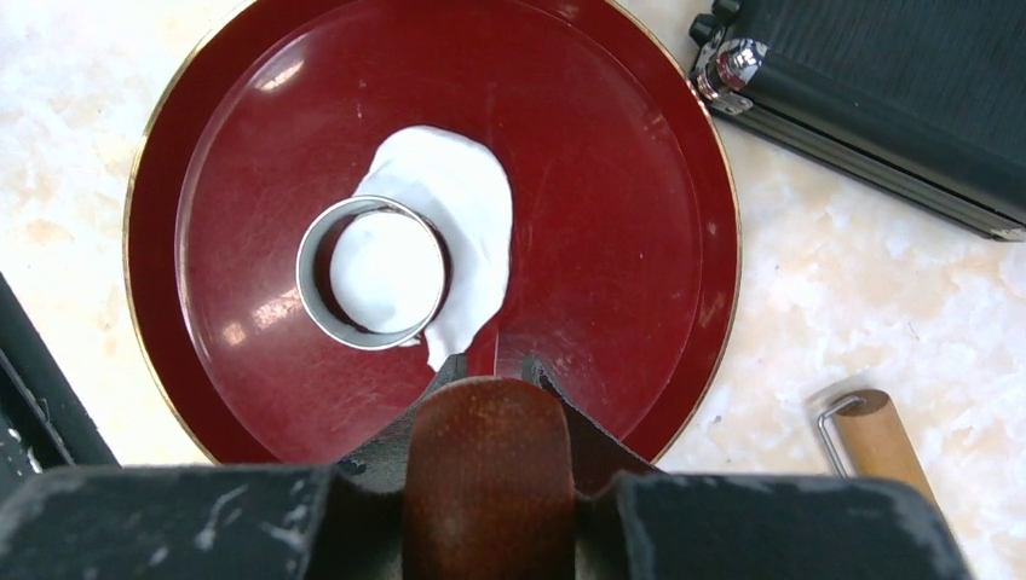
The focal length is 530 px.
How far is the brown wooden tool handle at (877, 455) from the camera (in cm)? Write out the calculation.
Physical size ≈ 3.2 cm
Edge pixels: (853, 466), (910, 441)
Size in pixels = √((910 - 853)² + (466 - 441)²) = 62 px
Distance = focal length × physical size / size in pixels = 530 × 3.2 / 62 = 27.4 cm
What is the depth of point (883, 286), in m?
0.302
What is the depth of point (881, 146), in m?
0.236
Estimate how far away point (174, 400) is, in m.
0.254
